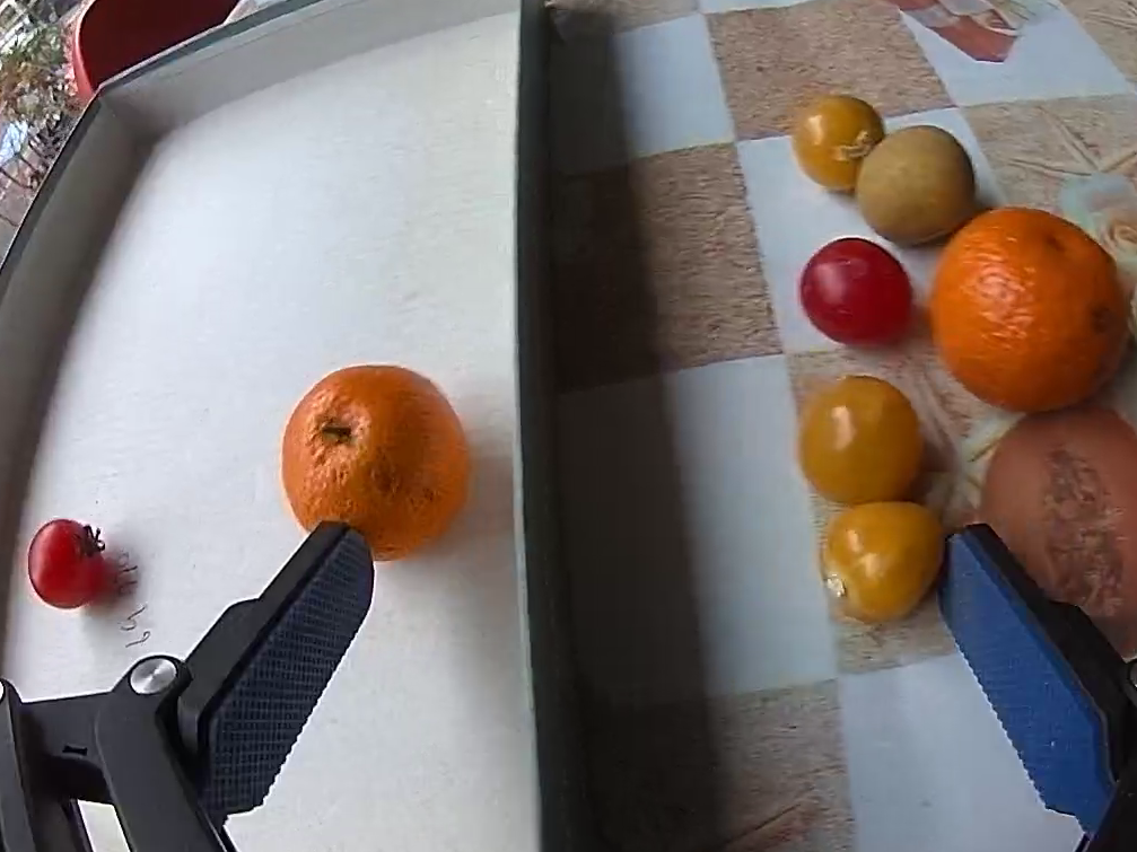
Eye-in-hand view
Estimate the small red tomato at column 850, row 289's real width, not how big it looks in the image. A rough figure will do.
0.02 m

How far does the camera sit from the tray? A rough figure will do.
0.20 m

